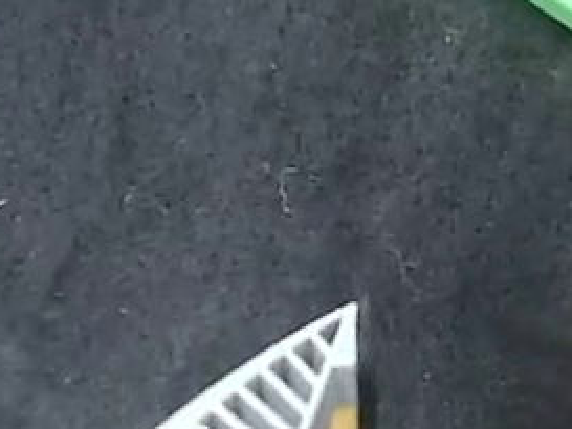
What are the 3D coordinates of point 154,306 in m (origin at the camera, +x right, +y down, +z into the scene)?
(-0.021, 0.015, 0.161)

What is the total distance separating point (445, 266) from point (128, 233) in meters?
0.053

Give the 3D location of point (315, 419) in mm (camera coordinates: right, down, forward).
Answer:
(3, 23, 107)

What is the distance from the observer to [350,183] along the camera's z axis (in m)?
0.155

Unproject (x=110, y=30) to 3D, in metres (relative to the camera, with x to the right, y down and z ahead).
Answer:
(-0.030, -0.032, 0.169)

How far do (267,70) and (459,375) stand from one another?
6.0 centimetres

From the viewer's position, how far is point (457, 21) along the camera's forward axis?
6.06 inches

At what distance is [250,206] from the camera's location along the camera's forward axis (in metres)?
0.159

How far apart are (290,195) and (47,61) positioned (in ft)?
0.162

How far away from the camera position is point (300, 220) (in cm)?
15.6

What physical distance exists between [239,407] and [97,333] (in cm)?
5.8

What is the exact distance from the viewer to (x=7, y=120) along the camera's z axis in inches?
6.75

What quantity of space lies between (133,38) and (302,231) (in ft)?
0.148

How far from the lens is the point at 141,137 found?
0.165 metres

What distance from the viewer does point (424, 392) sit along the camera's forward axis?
14.8cm

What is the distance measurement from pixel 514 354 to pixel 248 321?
1.69 inches

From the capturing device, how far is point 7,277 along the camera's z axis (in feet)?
0.550

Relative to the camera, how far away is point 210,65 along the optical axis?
0.163 meters
